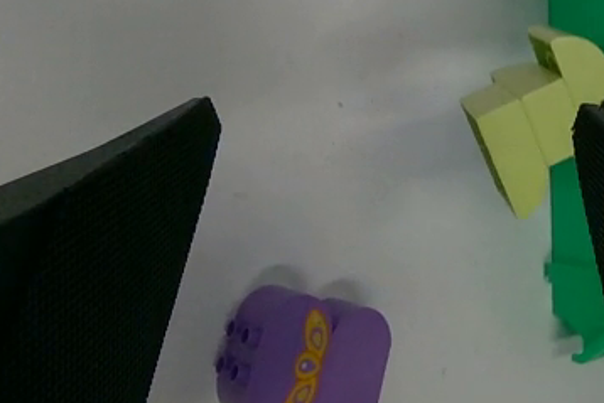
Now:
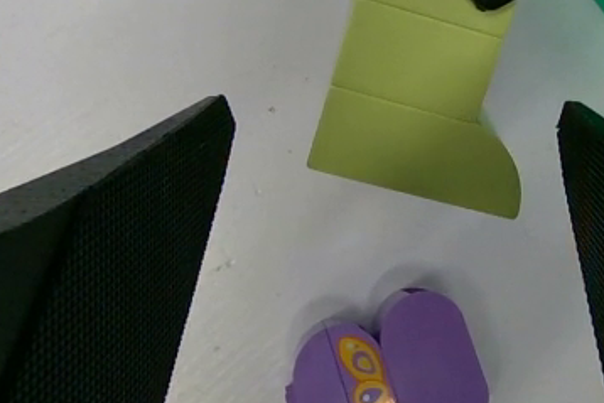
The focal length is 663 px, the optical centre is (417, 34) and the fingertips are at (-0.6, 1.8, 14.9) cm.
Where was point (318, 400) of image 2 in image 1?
[275, 349]
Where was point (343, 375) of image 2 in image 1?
[299, 338]
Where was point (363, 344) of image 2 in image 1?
[324, 324]
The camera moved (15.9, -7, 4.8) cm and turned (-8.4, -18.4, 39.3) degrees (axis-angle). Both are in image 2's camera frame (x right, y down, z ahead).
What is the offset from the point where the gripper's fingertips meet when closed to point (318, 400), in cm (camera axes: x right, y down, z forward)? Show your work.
Same point in image 1: (275, 349)
Lens distortion: small
Without the rotation = (275, 349) rotated by (8.4, 18.4, -39.3) degrees = (670, 198)
Disparity in x = 670 − 318 = 352 px
Pixels from centre = 670 − 417 = 253 px
Depth = (focal length × move right − pixels from centre × move ahead) / disparity = (663 × 15.9 − 253 × 4.8) / 352 = (10541.7 − 1214.4) / 352 = 9327.3 / 352 = 26.5 cm
Right of the camera ≈ -4.0 cm
Down from the camera ≈ 14.9 cm
Offset = (right, down, depth) − fingertips = (-4.0, 14.9, 26.5) − (-0.6, 1.8, 14.9) = (-3.4, 13.1, 11.6) cm
Between the fingers? no
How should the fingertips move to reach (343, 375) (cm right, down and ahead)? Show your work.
Same point in image 1: (299, 338)
Lens distortion: small
Without the rotation = (299, 338) rotated by (8.4, 18.4, -39.3) degrees = (684, 178)
Disparity in x = 684 − 343 = 341 px
Pixels from centre = 684 − 417 = 267 px
Depth = (focal length × move right − pixels from centre × move ahead) / disparity = (663 × 15.9 − 267 × 4.8) / 341 = (10541.7 − 1281.6) / 341 = 9260.1 / 341 = 27.2 cm
Right of the camera = (x − centre x) × depth / focal length = (343 − 417) × 27.2 / 663 = -3.0 cm
Down from the camera = (y − centre y) × depth / focal length = (375 − 34) × 27.2 / 663 = 14.0 cm
Offset = (right, down, depth) − fingertips = (-3.0, 14.0, 27.2) − (-0.6, 1.8, 14.9) = (-2.4, 12.2, 12.3) cm
Between the fingers? no
